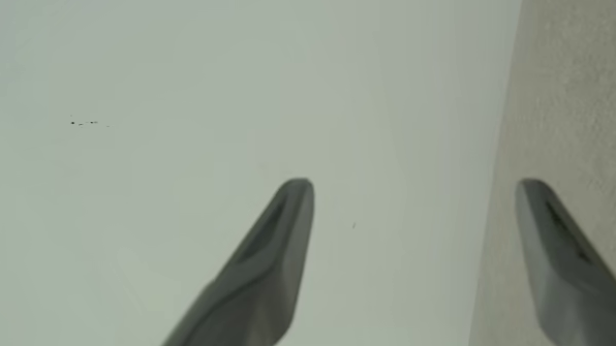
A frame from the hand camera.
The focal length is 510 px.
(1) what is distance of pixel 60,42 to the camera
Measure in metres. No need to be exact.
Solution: 0.65
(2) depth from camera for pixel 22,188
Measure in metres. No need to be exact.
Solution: 0.78
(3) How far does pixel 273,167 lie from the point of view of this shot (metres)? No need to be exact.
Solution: 0.72
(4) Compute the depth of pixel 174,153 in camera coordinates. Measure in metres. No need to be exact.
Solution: 0.72
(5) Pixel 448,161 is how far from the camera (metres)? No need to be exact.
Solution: 0.68
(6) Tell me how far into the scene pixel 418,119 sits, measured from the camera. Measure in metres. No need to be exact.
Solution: 0.65
